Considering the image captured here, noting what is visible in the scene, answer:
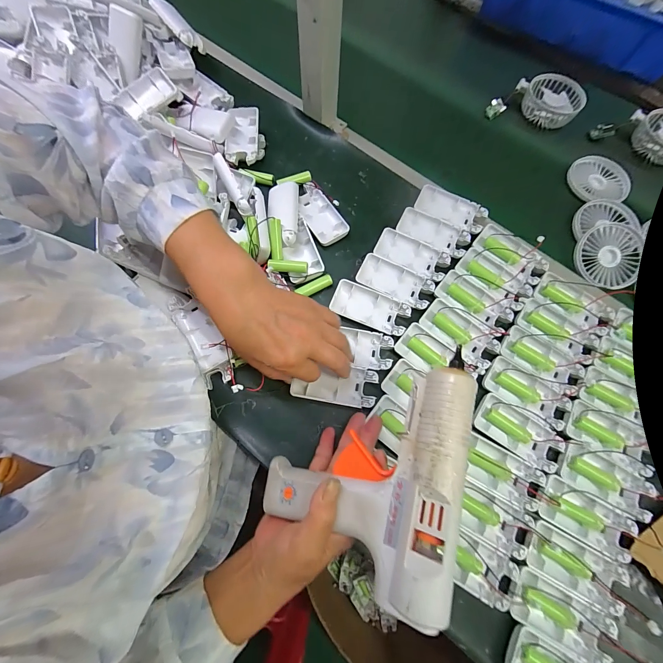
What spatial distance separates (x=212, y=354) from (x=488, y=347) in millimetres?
325

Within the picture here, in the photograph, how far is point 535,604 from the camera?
0.932 feet

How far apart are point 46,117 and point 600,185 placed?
0.664 metres

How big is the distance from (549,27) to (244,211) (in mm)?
709

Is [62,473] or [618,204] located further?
[618,204]

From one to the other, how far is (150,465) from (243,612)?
0.454 feet

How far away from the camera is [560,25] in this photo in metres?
0.557

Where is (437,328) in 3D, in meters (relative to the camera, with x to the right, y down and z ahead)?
(0.130, -0.004, 0.369)

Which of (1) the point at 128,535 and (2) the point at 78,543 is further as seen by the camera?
(1) the point at 128,535

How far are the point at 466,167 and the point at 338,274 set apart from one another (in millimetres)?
361

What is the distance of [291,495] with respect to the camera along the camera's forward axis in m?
0.265

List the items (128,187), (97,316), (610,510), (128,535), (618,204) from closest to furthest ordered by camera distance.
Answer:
(128,535) < (97,316) < (128,187) < (610,510) < (618,204)

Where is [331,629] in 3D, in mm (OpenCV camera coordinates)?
(0, 668, 668)

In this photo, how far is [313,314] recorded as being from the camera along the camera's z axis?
0.283 metres

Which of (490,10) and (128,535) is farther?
(490,10)

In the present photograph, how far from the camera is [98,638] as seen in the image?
19.1cm

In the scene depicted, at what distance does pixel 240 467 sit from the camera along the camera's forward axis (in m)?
0.371

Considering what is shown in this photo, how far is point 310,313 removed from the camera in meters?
0.281

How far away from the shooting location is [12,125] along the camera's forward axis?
191 millimetres

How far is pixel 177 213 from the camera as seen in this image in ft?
0.849

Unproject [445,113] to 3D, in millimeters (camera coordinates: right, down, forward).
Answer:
(209, -399, 546)

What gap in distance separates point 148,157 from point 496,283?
399mm

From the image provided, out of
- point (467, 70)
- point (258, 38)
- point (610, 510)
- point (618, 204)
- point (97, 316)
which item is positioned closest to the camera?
point (97, 316)
